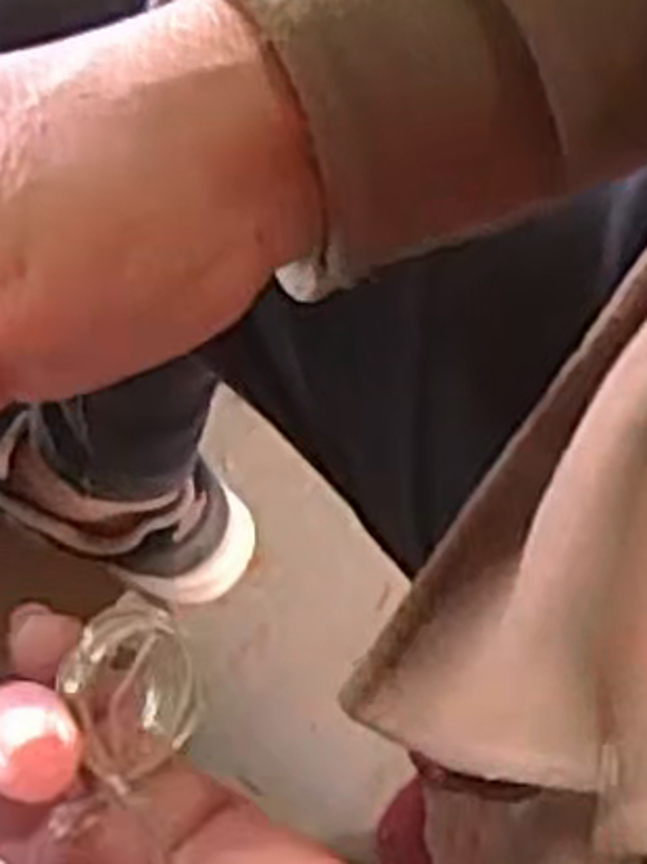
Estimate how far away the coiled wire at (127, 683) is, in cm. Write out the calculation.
Edges: (82, 627), (177, 755)
Real size ≈ 2.6 cm
Size in pixels = sqrt((177 - 82)^2 + (755 - 627)^2) = 159 px
Focal length ≈ 1460 px
Depth = focal length * real size / size in pixels = 1460 * 2.6 / 159 = 23.9 cm
